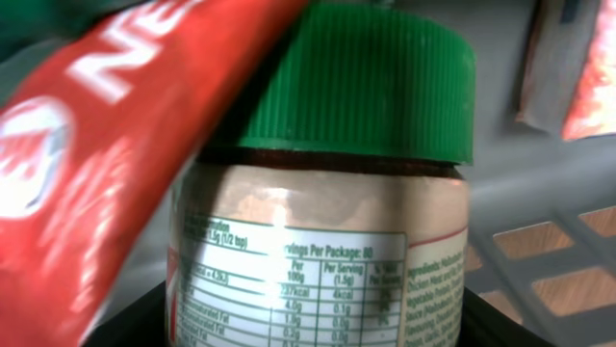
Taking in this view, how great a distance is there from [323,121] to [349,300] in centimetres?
2.7

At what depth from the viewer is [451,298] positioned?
2.31 inches

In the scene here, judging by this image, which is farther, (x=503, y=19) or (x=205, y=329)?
(x=503, y=19)

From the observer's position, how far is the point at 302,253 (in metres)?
0.046

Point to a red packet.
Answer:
[97, 164]

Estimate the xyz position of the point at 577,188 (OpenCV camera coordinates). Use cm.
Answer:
(11.9, 0.6, 13.7)

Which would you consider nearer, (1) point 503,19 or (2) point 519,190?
(1) point 503,19

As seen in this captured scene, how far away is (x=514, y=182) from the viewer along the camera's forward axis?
0.139m

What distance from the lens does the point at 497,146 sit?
0.132 metres

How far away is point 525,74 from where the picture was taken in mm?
114

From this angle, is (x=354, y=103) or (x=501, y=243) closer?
(x=354, y=103)

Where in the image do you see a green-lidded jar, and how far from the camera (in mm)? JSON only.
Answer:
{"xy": [327, 194], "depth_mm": 46}

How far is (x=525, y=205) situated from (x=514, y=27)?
2.96 inches

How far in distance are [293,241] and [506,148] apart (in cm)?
12.4

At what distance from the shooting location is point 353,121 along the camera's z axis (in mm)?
47

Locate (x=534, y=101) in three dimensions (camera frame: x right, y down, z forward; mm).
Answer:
(80, -26, 109)

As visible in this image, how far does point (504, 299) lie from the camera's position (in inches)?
4.33

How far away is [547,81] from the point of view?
103 millimetres

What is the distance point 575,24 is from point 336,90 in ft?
0.308
